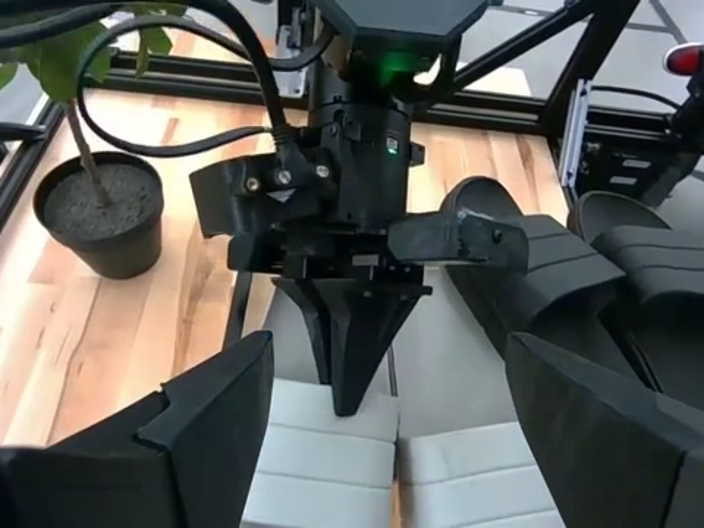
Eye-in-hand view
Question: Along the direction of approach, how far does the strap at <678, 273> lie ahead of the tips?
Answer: 10.5 in

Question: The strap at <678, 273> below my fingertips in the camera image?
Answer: No

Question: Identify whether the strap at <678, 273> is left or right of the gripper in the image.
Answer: Right

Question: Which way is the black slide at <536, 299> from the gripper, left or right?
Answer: Right

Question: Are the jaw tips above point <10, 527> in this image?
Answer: Yes

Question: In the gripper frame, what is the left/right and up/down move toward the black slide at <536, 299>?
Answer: 5.3 in right, 3.7 in down

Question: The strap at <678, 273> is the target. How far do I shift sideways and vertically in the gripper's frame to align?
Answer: 10.2 in right, 3.2 in down

